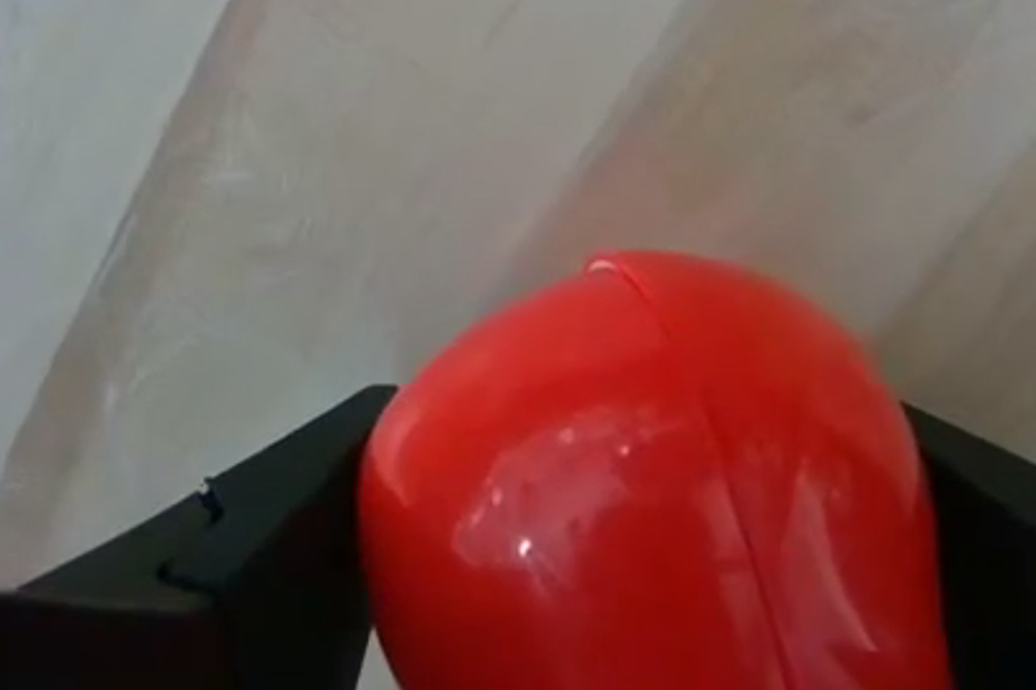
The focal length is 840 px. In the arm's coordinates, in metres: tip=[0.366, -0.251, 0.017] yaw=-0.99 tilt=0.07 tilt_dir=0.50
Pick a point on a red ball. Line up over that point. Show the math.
Red ball: pixel (650, 487)
Where the gripper would land: (618, 424)
Error right in the image ≈ -0.001 m
Error up in the image ≈ 0.014 m, after correcting for the viewing angle (in raw pixels, the point is below the landing spot)
Image right, in the arm's axes = (cos(yaw), sin(yaw)) = (cos(-0.99), sin(-0.99)) = (0.549, -0.836)
Image up, in the arm's axes = (-sin(yaw), cos(yaw)) = (0.836, 0.549)
Move = error right * image right + error up * image up = -0.001 * (0.549, -0.836) + 0.014 * (0.836, 0.549) = (0.011, 0.009) m
Goal = tip + move = (0.366, -0.251) + (0.011, 0.009) = (0.377, -0.242) m
Distance to move = sqrt(0.011^2 + 0.009^2) = 0.014 m
Lined up before the move (within 0.02 m)? 0.014 < 0.02, so yes
